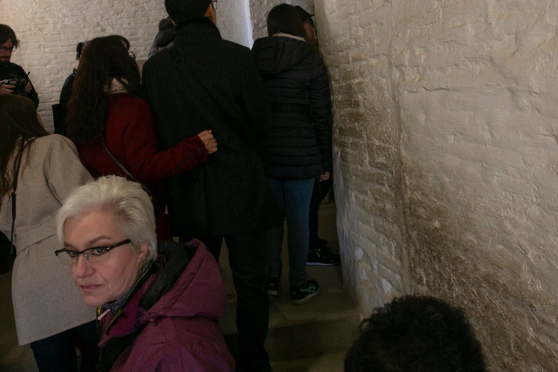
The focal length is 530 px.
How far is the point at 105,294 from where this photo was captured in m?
1.52

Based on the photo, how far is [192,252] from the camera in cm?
164

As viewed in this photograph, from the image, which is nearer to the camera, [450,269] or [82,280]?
[82,280]

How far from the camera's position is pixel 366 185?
3046mm

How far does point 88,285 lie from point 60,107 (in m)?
2.47

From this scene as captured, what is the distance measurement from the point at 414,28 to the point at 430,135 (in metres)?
0.43

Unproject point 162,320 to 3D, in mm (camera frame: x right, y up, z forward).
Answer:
(-305, -347, 1390)

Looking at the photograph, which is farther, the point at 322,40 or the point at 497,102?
the point at 322,40

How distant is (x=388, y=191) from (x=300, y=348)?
44.6 inches

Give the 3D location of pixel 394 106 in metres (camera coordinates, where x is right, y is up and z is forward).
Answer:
(0.52, 0.37, 2.51)

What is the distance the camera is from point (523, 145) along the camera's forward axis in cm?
167

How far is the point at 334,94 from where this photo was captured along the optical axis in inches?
129

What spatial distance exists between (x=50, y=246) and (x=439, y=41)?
1747 mm

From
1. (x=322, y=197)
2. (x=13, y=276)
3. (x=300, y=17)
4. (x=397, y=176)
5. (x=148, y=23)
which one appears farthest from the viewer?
(x=148, y=23)

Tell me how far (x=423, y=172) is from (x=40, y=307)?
170 centimetres

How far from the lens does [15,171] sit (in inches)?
83.7

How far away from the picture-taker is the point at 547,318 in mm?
1719

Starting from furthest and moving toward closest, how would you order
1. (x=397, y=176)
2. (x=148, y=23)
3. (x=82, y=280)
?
(x=148, y=23) → (x=397, y=176) → (x=82, y=280)

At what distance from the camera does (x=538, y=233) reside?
169 centimetres

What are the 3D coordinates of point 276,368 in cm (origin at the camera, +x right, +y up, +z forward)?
(-3, -103, 316)

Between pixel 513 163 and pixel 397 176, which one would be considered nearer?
pixel 513 163

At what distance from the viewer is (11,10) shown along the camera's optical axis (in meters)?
6.18

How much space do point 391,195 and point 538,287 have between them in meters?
1.06
